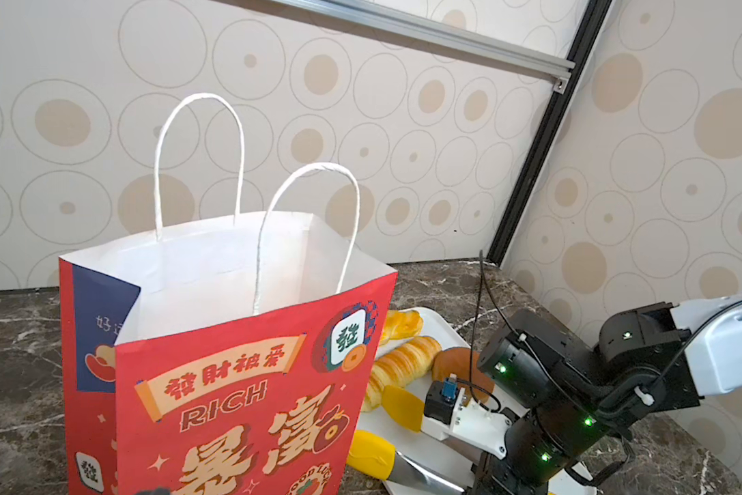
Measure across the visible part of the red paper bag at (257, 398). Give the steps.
True size ~ 22.7 cm
Endpoints: (66, 407), (364, 393)
Size in pixels = sqrt((364 - 66)**2 + (407 - 393)**2) = 298 px
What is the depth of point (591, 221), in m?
0.964
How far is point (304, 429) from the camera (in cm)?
38.3
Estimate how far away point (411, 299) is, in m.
0.862
